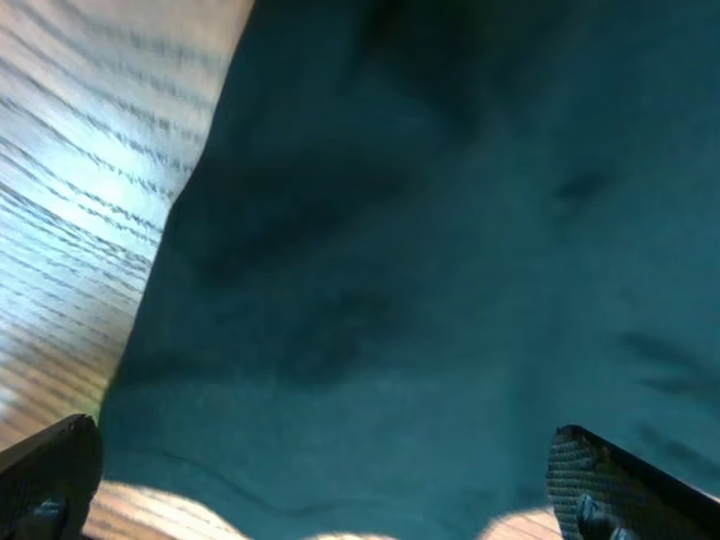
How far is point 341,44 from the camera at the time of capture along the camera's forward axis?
10.8cm

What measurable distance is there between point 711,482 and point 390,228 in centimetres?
17.2

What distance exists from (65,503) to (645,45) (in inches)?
5.95

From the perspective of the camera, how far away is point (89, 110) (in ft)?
0.360

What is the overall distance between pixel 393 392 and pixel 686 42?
0.121 m

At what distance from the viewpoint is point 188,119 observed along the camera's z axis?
0.113m

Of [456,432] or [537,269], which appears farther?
[456,432]

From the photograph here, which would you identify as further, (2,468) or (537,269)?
(537,269)

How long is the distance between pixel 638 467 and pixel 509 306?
0.075 meters

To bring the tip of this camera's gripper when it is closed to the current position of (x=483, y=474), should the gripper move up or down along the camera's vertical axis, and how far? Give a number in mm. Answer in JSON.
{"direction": "down", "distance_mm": 43}

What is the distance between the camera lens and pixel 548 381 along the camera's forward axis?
165 mm

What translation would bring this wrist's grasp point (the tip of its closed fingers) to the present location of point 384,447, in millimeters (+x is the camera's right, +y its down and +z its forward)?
(16, 30, 80)

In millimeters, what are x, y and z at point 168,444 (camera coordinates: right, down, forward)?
(-67, 62, 167)

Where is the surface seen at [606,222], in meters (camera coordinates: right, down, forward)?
(0.067, -0.013, 0.136)

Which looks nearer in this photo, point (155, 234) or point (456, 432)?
point (155, 234)

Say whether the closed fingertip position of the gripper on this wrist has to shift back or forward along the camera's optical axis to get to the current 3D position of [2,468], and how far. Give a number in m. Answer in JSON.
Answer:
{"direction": "back", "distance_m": 0.029}

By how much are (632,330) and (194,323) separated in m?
0.135

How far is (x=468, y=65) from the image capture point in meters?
0.113

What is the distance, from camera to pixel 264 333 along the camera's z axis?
14.6 cm

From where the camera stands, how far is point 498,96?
117 mm

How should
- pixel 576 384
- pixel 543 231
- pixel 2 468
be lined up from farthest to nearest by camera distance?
pixel 576 384 > pixel 543 231 > pixel 2 468

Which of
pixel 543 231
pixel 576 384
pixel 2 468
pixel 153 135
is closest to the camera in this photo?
pixel 2 468

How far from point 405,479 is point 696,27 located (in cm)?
16.2

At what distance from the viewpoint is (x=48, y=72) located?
0.345 ft

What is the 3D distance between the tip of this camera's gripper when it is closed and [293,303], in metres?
0.054

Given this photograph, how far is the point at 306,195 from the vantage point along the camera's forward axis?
125 mm

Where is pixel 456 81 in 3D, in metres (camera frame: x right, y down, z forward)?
(0.022, -0.044, 0.114)
